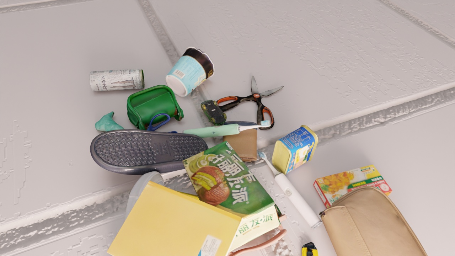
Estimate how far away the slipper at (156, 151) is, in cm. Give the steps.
Opposite edges: (89, 148), (207, 148)
Physical size parallel to the image plane: about 27.2 cm
Size in the image = 207 - 89 = 118 px
Focal length: about 330 px
Depth = focal length * physical size / size in the image = 330 * 27.2 / 118 = 76.1 cm
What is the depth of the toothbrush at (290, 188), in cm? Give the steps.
Opposite edges: (258, 152), (318, 226)
Physical size parallel to the image plane: about 21.6 cm
Size in the image = sqrt((318 - 258)^2 + (226 - 152)^2) = 95 px
Depth = focal length * physical size / size in the image = 330 * 21.6 / 95 = 75.0 cm
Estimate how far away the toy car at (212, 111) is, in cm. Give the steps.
Opposite edges: (204, 101), (223, 124)
Physical size parallel to the image plane: about 8.0 cm
Size in the image = sqrt((223 - 204)^2 + (124 - 101)^2) = 30 px
Depth = focal length * physical size / size in the image = 330 * 8.0 / 30 = 88.0 cm
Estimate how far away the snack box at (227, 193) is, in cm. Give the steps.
Opposite edges: (208, 149), (258, 237)
Physical size parallel to the image plane: about 20.3 cm
Size in the image = sqrt((258 - 208)^2 + (237 - 149)^2) = 101 px
Depth = focal length * physical size / size in the image = 330 * 20.3 / 101 = 66.3 cm
